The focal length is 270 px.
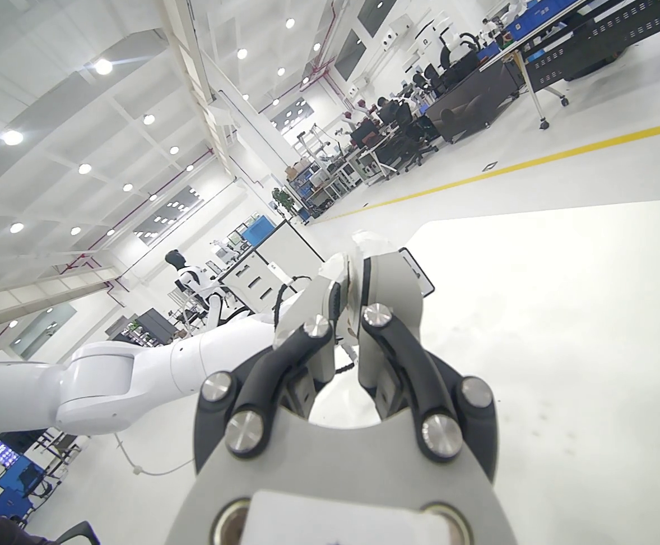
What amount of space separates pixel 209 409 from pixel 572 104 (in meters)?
3.294

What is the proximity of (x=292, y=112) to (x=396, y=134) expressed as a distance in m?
2.755

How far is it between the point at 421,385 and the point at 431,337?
0.402m

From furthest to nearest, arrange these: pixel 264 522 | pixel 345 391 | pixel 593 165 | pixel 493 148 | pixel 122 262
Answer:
pixel 122 262 → pixel 493 148 → pixel 593 165 → pixel 345 391 → pixel 264 522

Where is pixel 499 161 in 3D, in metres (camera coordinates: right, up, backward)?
(1.539, 1.000, -2.307)

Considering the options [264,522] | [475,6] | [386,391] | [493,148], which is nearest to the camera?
[264,522]

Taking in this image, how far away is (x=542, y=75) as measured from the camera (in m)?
1.963

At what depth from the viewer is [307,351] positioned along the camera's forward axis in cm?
8.2

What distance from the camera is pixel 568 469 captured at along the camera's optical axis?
214 mm

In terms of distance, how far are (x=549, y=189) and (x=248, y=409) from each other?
2.104 m

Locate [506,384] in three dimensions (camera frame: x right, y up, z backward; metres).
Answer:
(0.200, -0.126, -0.302)

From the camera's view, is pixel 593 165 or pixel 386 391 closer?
pixel 386 391

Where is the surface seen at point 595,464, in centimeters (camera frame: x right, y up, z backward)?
(21.3, -15.6, -20.2)

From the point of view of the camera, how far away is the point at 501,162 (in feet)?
7.416

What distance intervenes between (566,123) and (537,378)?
106.28 inches

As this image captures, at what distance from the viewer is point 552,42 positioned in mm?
1770

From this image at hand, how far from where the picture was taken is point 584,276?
1.038ft

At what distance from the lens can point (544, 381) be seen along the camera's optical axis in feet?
0.901

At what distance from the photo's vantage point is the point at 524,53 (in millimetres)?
1952

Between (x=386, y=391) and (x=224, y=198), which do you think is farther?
(x=224, y=198)

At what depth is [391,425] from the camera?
65 mm

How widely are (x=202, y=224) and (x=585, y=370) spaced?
21.471 ft
